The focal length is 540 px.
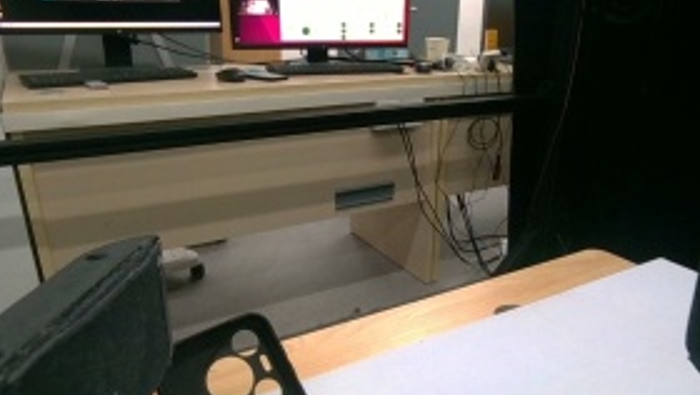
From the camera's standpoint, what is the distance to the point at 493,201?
2.33 meters

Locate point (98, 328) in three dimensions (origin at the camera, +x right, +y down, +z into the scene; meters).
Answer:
(-0.032, 0.017, 0.071)

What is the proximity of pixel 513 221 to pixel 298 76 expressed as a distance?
0.81 m

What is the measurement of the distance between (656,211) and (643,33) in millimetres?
482

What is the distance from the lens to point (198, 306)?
1856mm

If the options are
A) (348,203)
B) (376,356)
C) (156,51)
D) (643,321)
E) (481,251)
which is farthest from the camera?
(481,251)

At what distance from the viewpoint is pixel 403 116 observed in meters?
1.32

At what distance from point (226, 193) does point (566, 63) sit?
1.00 meters

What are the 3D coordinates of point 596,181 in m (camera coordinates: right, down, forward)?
(0.762, -0.050, 1.646)

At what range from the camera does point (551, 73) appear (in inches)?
59.49

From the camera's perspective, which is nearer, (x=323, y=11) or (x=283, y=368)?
(x=283, y=368)

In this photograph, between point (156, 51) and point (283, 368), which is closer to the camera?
point (283, 368)

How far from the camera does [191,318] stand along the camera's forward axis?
5.831ft

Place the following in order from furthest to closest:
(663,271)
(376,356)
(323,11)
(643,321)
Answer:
1. (323,11)
2. (663,271)
3. (643,321)
4. (376,356)

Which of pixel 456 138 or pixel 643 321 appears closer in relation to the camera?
pixel 643 321

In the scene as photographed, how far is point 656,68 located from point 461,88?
1.844ft

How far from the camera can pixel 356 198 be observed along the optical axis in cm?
173.1

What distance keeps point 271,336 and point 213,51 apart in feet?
6.16

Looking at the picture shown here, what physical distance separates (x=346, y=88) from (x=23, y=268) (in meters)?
0.92

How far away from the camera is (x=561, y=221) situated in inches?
64.94

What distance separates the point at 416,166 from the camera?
1.80m

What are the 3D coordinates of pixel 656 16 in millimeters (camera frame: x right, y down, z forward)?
(803, -475, 1400)

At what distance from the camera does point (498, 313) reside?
623 millimetres
